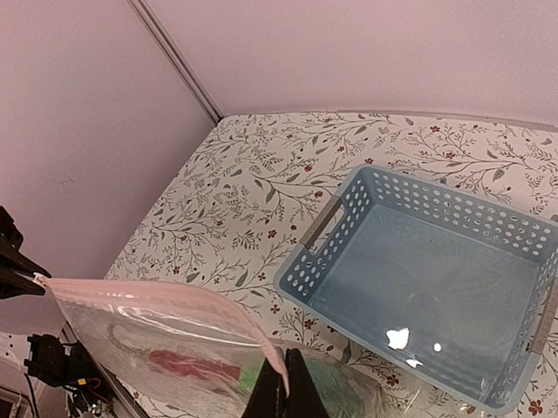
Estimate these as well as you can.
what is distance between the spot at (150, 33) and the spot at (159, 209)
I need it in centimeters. The distance is about 49.0 centimeters.
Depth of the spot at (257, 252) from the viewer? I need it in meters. Estimated at 0.491 meters.
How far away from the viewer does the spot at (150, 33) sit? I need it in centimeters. It's about 67.0 centimeters away.
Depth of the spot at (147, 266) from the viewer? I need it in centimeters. I'd estimate 58.9 centimeters.
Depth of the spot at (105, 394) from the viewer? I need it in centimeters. 40.9 centimeters, roughly.
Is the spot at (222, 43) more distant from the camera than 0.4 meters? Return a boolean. true
